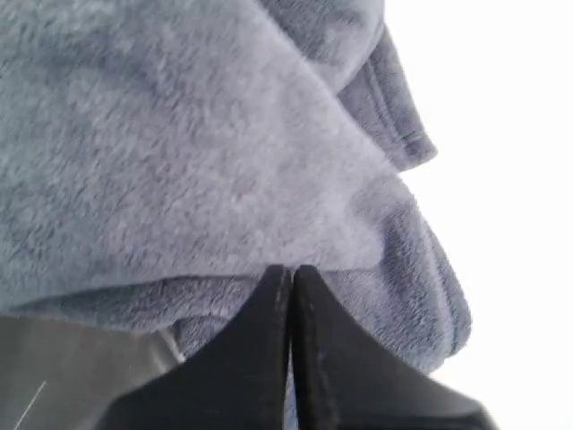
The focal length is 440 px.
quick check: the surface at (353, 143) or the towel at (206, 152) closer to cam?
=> the towel at (206, 152)
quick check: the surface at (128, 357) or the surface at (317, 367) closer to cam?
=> the surface at (317, 367)
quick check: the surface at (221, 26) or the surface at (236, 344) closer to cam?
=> the surface at (236, 344)
